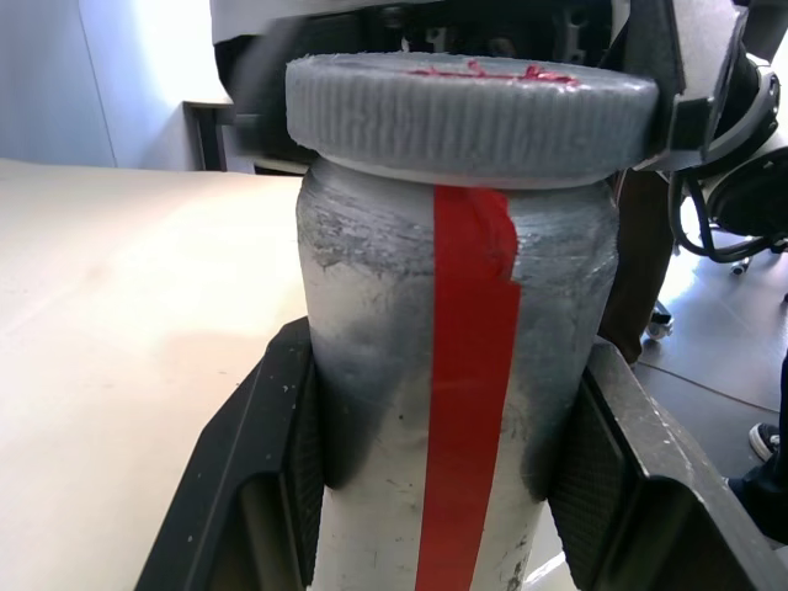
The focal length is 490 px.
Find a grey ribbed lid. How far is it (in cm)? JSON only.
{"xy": [441, 113], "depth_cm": 5.3}
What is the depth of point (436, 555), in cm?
8.0
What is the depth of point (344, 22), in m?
0.082
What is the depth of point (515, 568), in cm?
8.9
